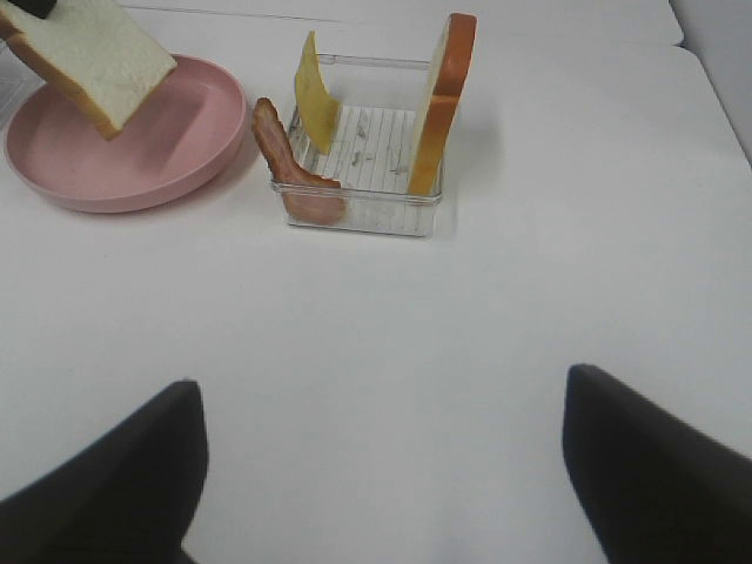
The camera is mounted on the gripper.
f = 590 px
<question>Nearer to the end effector: the bread slice seen at (87,49) or the bacon strip?</question>
<answer>the bacon strip</answer>
